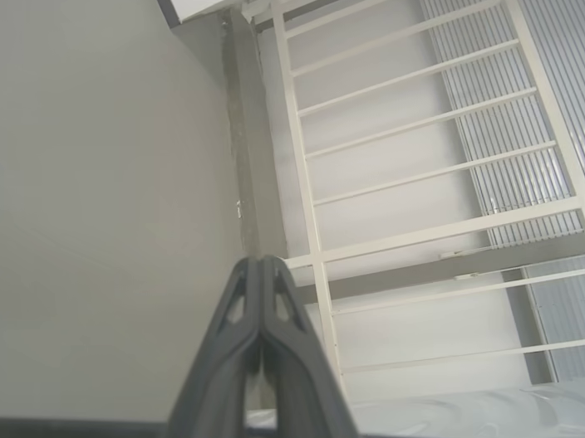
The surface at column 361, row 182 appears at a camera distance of 112.8 cm.
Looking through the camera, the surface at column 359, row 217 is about 112.6 cm away.
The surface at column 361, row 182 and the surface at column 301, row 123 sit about 26.5 cm from each other.
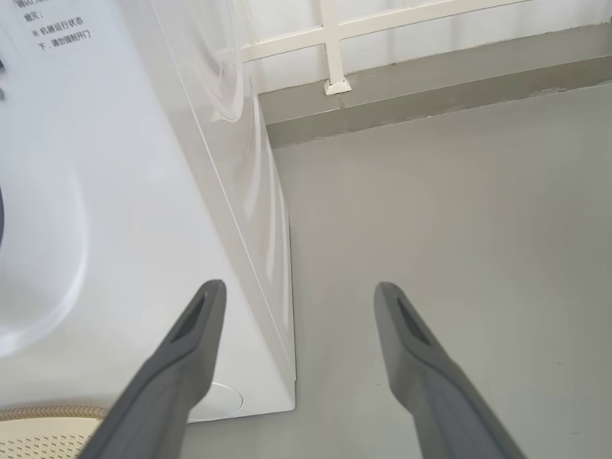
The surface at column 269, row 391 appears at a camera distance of 37.6 cm.
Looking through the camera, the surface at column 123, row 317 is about 28.9 cm away.
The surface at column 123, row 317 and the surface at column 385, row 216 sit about 50.8 cm from each other.
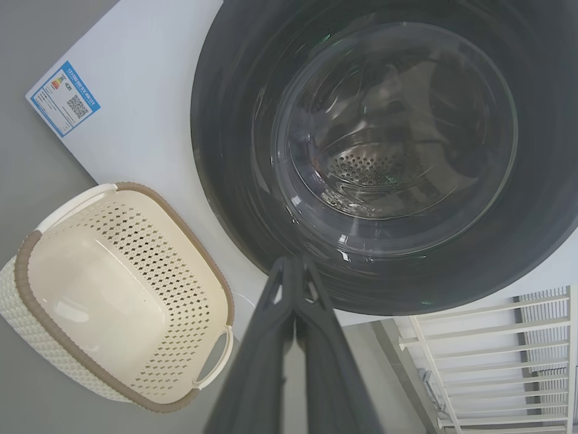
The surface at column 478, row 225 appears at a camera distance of 35.5 cm.
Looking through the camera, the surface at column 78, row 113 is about 40.6 cm away.
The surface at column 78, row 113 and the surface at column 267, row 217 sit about 29.7 cm from each other.
